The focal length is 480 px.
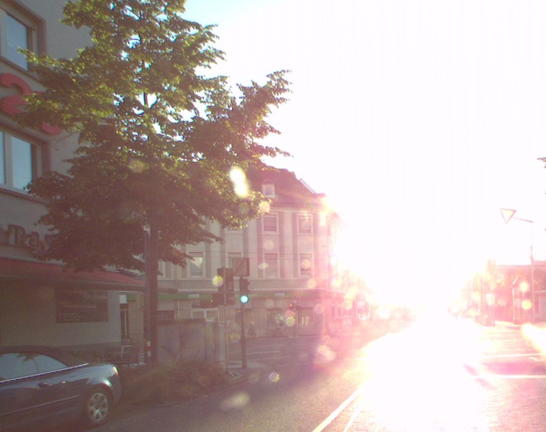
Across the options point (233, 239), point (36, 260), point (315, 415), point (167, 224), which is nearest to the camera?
point (315, 415)

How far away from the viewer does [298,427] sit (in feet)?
22.6

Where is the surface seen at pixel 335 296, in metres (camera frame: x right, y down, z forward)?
(5.68, 7.06, 44.40)

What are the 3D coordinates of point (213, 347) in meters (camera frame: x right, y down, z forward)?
(-1.52, 3.52, 13.93)

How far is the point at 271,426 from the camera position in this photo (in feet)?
22.6

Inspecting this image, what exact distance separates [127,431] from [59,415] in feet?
2.95

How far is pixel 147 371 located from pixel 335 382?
3.87m

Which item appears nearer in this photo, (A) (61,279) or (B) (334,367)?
(A) (61,279)

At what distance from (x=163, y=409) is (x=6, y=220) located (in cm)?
672

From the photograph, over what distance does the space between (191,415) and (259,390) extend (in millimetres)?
2436

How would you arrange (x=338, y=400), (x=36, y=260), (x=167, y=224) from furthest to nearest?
(x=36, y=260), (x=167, y=224), (x=338, y=400)

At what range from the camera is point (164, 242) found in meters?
13.6

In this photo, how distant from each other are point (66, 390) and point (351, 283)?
47888 millimetres

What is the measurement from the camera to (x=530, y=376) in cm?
991

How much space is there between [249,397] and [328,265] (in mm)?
33708

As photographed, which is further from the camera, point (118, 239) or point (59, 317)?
point (59, 317)

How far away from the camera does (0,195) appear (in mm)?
13979

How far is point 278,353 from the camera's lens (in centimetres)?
2253

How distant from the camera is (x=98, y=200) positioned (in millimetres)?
12266

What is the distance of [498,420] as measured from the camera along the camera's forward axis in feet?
19.2

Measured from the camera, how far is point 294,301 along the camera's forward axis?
40662 millimetres

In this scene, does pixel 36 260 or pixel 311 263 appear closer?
pixel 36 260

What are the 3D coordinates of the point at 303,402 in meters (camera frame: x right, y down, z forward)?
(0.52, 3.30, 8.69)
